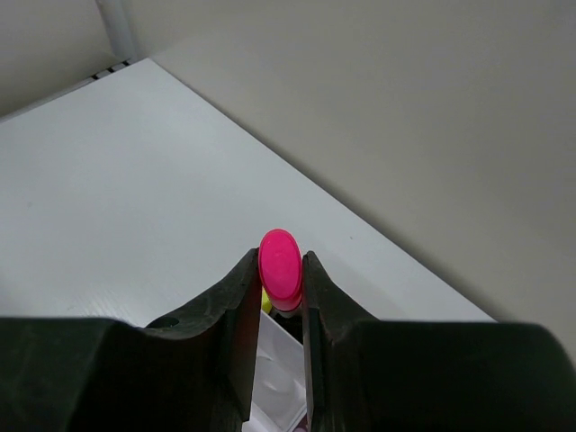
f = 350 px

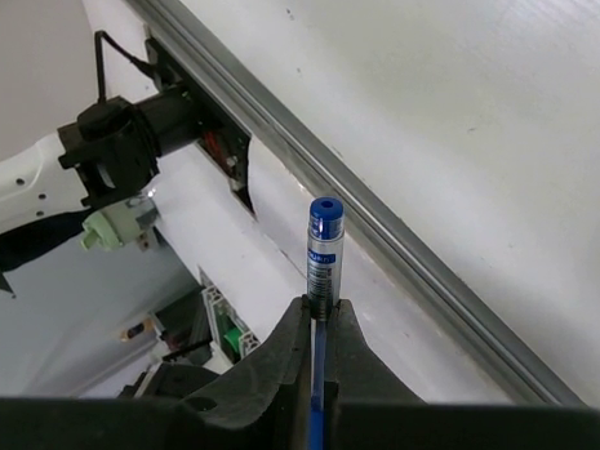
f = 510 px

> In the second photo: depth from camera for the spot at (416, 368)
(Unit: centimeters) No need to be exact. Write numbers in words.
Forty-six centimetres.
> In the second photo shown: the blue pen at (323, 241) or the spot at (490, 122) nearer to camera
The blue pen at (323, 241).
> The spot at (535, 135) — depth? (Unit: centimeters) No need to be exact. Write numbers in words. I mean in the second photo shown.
Twenty-four centimetres.
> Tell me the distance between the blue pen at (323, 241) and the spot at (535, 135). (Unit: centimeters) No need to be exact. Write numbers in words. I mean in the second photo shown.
Seventeen centimetres.
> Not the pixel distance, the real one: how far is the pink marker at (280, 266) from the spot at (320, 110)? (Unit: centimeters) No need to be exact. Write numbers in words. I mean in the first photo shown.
Thirty-two centimetres.
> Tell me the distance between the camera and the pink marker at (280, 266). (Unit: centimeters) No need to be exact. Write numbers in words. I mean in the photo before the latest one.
Twelve centimetres.
